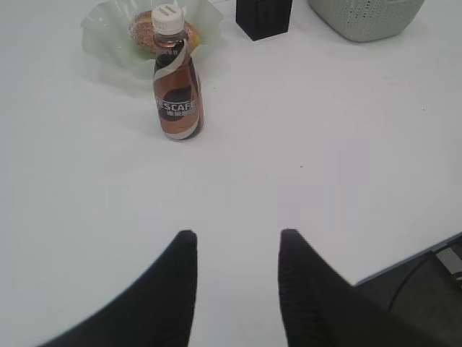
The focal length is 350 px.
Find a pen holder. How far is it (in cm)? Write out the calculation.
Pixel: (263, 18)
Edge pixels: (236, 20), (289, 20)
Apparent span = 289 - 236 = 53 px
Actual span ~ 9.5 cm
Depth = focal length * actual span / apparent span = 350 * 9.5 / 53 = 62.7 cm
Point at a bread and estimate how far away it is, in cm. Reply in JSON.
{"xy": [140, 28], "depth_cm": 54.9}
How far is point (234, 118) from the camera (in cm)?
49.9
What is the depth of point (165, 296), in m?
0.078
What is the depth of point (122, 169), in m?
0.441
